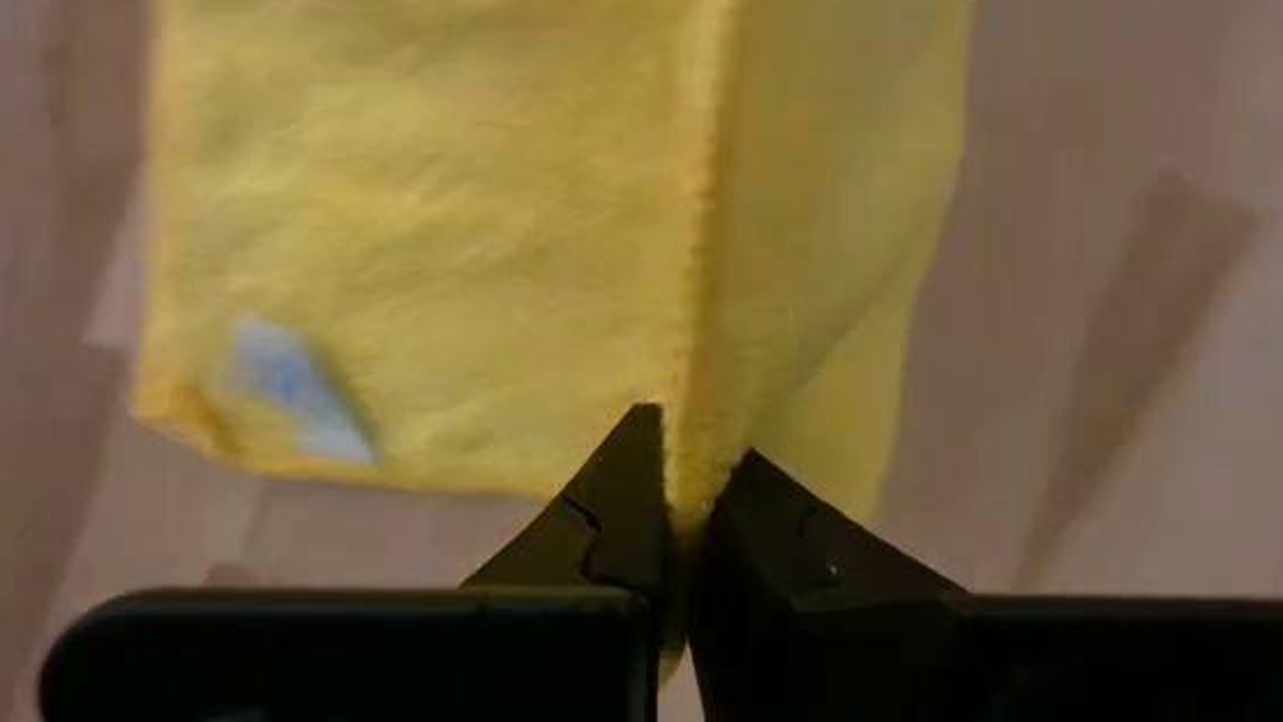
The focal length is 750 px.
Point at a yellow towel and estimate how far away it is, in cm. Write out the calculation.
Position in the image: (554, 118)
Opposite edges: (156, 177), (940, 215)
Size in the image = sqrt((940 - 156)**2 + (215 - 177)**2) = 785 px
True size ~ 17.9 cm
Distance from the camera = focal length * true size / size in the image = 750 * 17.9 / 785 = 17.1 cm
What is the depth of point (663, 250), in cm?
16.9
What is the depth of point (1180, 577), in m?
0.19
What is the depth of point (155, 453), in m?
0.17
